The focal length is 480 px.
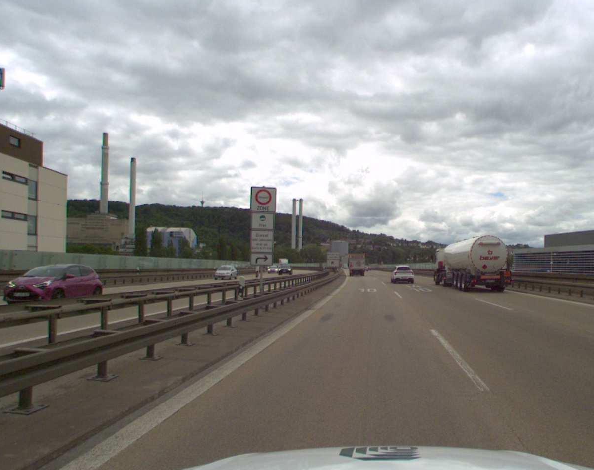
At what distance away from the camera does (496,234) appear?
25985 millimetres

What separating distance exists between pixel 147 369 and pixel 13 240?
5768 centimetres

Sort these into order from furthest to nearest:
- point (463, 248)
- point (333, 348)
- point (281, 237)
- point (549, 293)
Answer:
1. point (463, 248)
2. point (549, 293)
3. point (281, 237)
4. point (333, 348)

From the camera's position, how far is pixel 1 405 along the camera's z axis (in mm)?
5310

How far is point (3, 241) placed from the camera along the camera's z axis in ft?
184

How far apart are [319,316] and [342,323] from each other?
6.31ft

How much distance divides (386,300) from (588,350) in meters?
14.5

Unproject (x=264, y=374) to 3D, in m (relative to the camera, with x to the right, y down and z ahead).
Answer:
(-0.42, 2.01, 7.07)

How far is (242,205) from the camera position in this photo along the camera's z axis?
54.8 ft

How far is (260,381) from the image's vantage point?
6688mm

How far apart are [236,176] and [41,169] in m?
54.6

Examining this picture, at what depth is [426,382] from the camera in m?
6.15

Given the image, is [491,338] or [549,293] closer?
[491,338]

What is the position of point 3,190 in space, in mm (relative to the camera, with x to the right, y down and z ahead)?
(-29794, -4359, 56218)

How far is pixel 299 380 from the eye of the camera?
662cm

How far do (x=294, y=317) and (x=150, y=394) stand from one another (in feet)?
31.1

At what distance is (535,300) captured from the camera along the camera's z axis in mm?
20057

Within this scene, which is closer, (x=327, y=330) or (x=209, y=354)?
(x=209, y=354)

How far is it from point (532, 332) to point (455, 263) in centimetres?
2135

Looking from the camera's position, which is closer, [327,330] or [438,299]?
[327,330]

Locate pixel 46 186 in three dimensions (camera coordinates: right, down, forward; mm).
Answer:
(-29421, -5561, 64365)

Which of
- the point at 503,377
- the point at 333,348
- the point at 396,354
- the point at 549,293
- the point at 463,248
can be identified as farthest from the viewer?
the point at 463,248

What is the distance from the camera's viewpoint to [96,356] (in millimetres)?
5770
